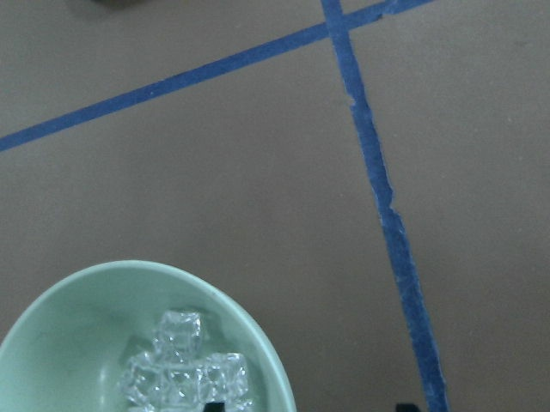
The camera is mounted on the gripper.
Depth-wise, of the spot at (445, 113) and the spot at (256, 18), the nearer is the spot at (445, 113).
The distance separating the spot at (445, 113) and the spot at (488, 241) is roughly 6.3 centimeters.
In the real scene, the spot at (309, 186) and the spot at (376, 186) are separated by 3.3 centimeters, point to point.
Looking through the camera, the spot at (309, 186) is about 20.3 centimeters away.
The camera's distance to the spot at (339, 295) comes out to 18.9 centimeters.
